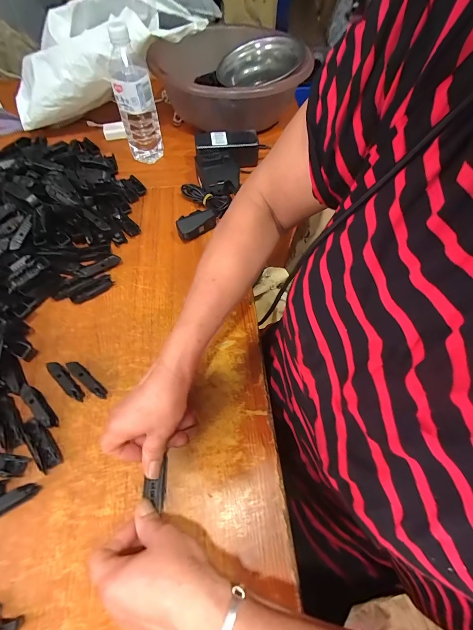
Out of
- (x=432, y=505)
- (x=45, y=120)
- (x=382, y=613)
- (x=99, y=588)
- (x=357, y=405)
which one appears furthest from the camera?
(x=45, y=120)

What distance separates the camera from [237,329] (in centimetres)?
42.9

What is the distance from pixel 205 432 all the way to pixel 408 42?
38.0 cm

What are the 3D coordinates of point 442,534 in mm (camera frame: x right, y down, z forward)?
(113, 121, 160)

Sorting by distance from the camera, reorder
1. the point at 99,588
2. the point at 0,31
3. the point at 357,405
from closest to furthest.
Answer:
the point at 357,405 < the point at 99,588 < the point at 0,31

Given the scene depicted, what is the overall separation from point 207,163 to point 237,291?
12.99 inches

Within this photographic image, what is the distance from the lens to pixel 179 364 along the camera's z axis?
0.299 meters

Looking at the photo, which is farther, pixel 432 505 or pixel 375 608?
pixel 375 608

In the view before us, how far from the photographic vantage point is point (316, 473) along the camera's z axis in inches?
13.58

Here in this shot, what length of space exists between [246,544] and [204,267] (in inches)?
11.68

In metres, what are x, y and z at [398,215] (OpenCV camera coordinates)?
(0.098, -0.060, 0.175)

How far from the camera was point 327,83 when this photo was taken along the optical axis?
214 mm

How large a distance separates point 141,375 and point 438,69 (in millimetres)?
397

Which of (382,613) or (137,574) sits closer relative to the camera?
(137,574)

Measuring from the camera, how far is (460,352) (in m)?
0.159

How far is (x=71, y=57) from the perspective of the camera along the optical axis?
55.8cm

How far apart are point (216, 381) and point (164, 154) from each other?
522mm

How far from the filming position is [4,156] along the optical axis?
1.851ft

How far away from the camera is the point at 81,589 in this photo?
283 millimetres

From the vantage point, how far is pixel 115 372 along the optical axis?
1.293 feet

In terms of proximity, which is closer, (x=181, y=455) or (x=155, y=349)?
(x=181, y=455)

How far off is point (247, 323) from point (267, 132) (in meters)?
0.518

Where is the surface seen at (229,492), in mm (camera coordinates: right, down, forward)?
(-8, 200, 327)
